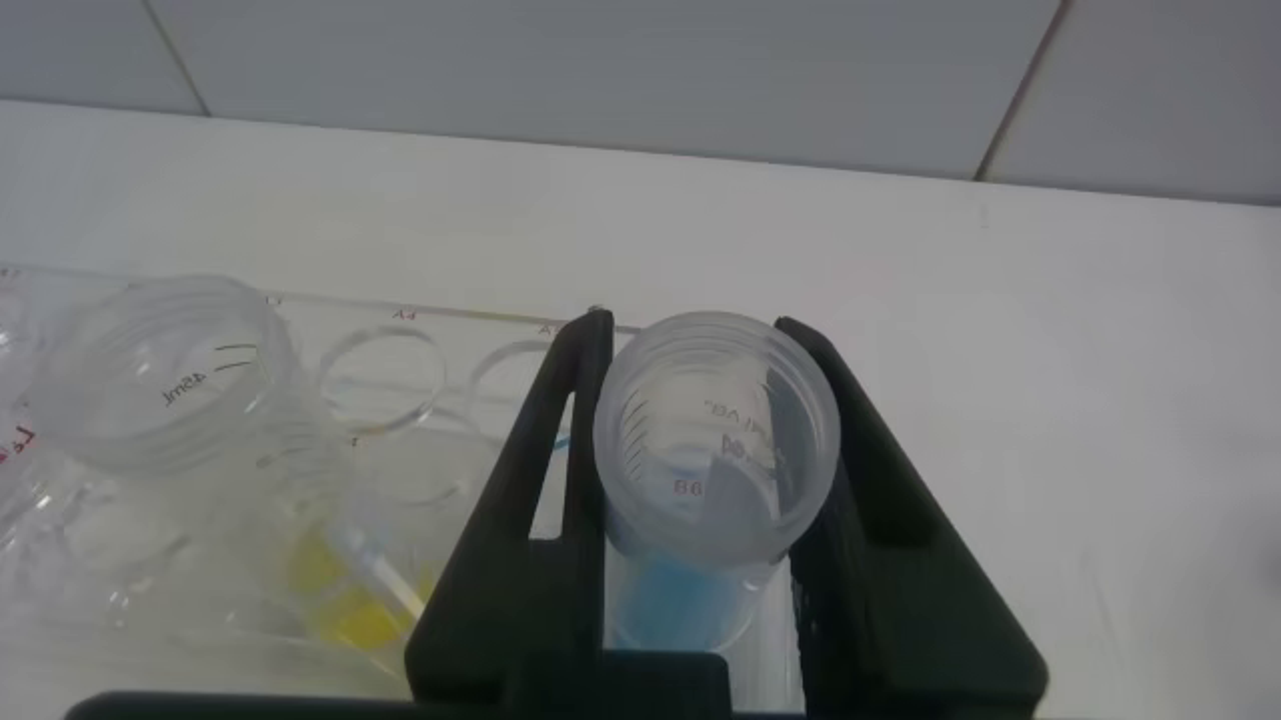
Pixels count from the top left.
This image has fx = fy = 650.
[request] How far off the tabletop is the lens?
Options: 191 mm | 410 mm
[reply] 191 mm
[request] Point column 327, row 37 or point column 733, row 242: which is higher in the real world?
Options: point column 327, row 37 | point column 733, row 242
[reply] point column 327, row 37
